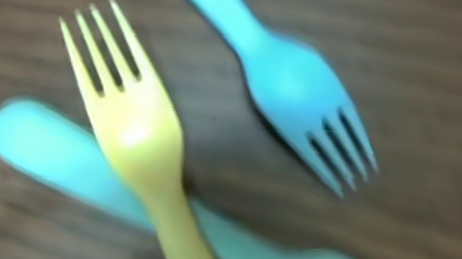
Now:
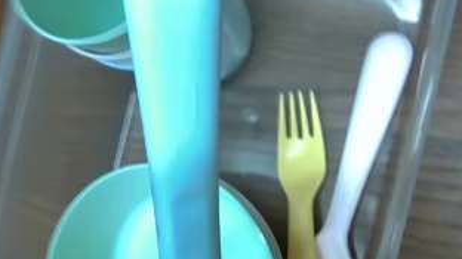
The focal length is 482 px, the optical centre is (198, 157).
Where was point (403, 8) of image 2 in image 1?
out of view
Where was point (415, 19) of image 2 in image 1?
out of view
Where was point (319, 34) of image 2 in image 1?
out of view
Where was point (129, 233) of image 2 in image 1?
out of view
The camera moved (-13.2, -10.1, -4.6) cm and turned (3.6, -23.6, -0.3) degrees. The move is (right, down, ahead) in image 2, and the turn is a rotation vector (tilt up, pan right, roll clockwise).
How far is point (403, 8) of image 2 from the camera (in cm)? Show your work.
Same point in image 1: out of view, so can't triangulate
Depth by eye ≈ 24.9 cm
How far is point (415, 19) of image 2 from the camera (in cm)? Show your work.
Same point in image 1: out of view, so can't triangulate
Depth by eye ≈ 24.6 cm
